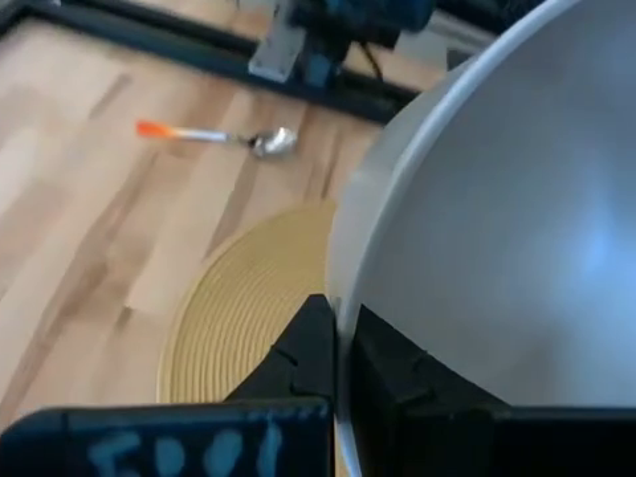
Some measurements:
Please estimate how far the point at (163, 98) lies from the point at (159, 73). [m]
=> Roughly 0.048 m.
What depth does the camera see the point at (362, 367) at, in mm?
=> About 79 mm.
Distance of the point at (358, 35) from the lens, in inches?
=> It's 18.8 in away.
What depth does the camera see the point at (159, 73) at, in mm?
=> I'd say 510 mm.
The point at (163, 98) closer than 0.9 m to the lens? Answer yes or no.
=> yes
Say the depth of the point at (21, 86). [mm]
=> Looks like 447 mm.
